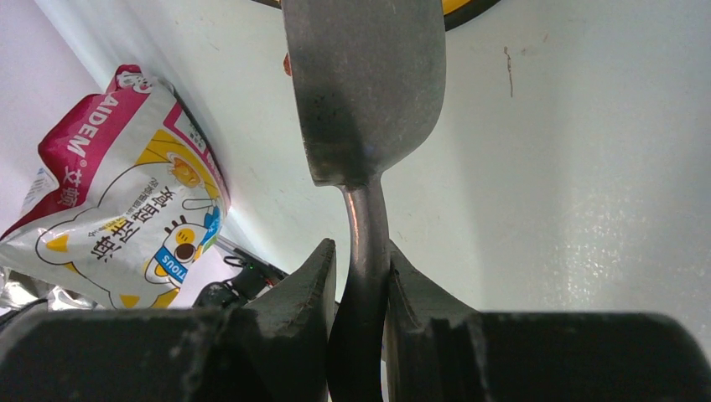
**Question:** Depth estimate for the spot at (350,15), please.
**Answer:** Maybe 8.2 cm.

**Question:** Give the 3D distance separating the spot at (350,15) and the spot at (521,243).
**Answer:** I'd say 21.2 cm.

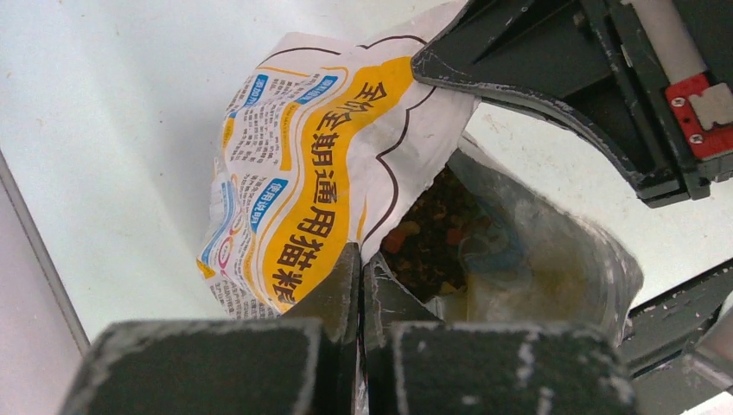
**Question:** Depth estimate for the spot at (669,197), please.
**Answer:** Maybe 12.0 cm.

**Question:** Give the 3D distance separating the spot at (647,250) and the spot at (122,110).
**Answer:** I'd say 61.3 cm.

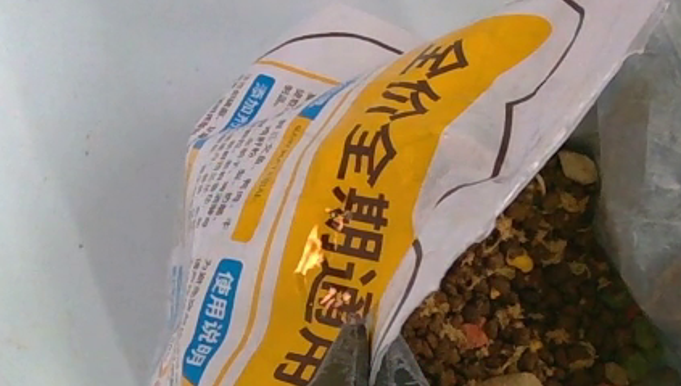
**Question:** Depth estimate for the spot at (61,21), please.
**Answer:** Maybe 46.3 cm.

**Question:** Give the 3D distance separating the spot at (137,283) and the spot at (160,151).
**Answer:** I'd say 8.3 cm.

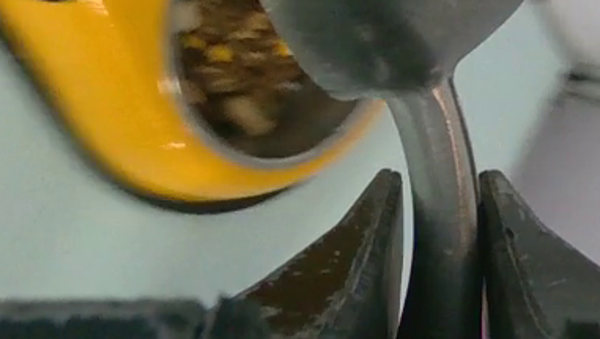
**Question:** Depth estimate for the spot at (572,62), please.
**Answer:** Maybe 55.5 cm.

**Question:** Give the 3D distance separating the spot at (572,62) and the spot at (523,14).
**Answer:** I'd say 8.8 cm.

